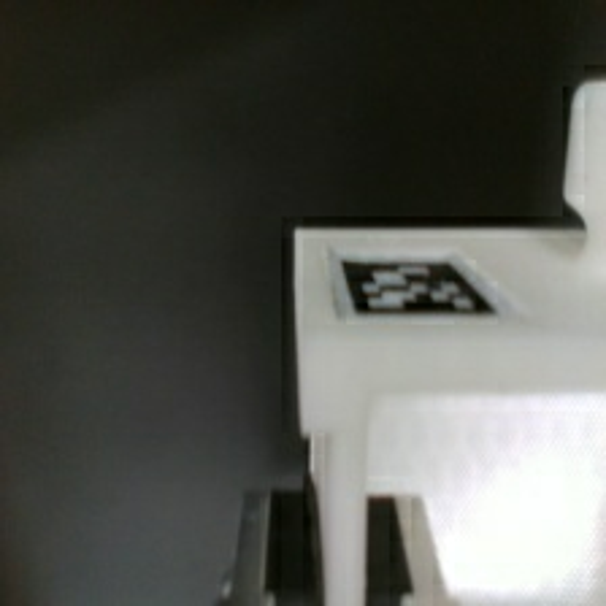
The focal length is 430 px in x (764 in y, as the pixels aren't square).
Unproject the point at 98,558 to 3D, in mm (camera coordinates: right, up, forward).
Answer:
(-68, -48, 140)

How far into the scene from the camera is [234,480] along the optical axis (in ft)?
0.464

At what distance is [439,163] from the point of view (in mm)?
131

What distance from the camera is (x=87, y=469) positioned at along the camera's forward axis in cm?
13.4

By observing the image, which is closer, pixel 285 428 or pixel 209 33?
pixel 209 33

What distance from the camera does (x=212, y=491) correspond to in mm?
141

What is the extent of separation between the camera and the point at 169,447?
0.137 m

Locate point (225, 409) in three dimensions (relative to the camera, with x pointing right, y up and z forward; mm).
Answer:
(-26, -20, 138)

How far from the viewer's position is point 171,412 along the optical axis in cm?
13.5

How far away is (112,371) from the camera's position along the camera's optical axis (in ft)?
0.428

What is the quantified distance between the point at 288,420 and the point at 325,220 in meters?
0.039

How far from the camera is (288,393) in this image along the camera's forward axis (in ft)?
0.455

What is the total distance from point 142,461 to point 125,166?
2.06 inches

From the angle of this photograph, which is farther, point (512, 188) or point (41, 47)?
point (512, 188)

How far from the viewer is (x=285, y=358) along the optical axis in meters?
0.137

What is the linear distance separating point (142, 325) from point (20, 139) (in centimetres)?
4.3

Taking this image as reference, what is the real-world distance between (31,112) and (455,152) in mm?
122

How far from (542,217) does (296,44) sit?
8.5cm

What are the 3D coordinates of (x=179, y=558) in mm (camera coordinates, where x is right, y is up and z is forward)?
(-43, -49, 144)

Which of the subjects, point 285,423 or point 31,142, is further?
point 285,423
